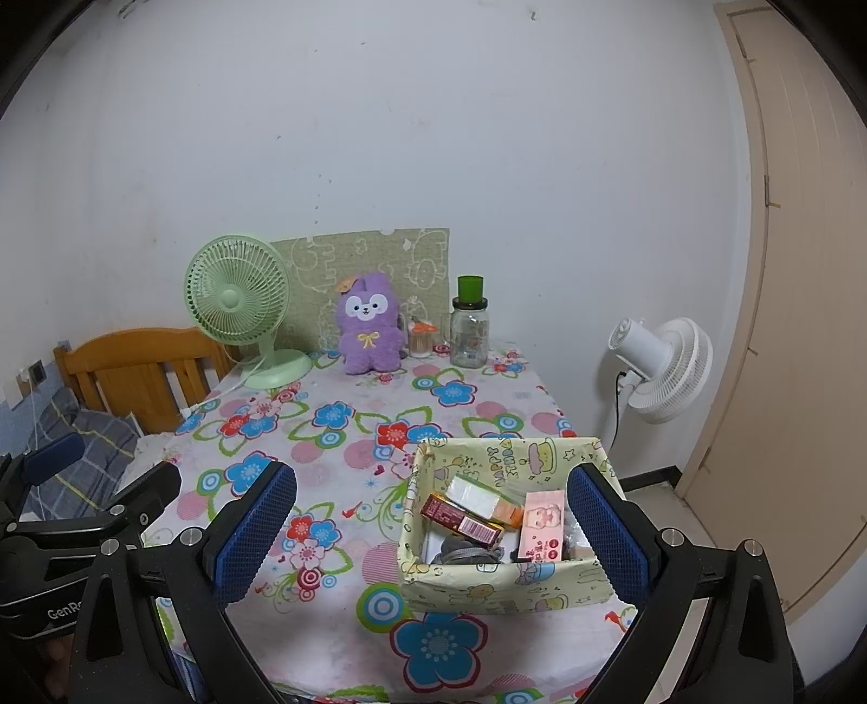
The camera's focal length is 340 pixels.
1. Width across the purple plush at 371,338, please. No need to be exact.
126 mm
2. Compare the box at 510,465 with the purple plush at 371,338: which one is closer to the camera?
The box
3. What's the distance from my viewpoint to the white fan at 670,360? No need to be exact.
656 mm
